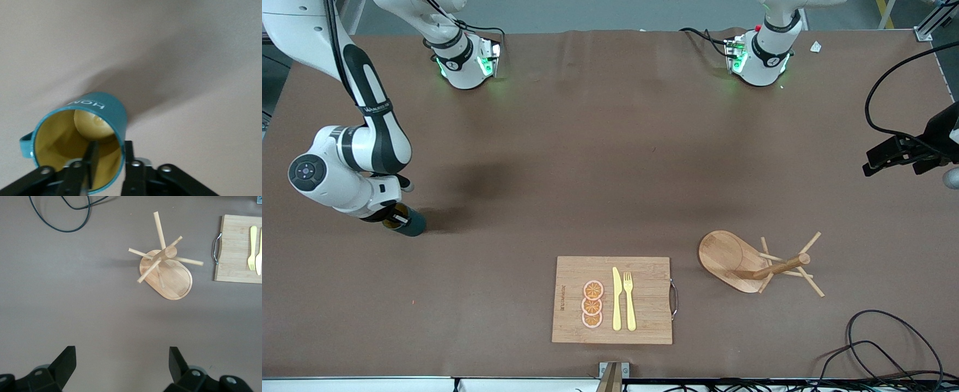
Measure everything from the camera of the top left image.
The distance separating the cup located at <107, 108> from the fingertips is 41 mm.
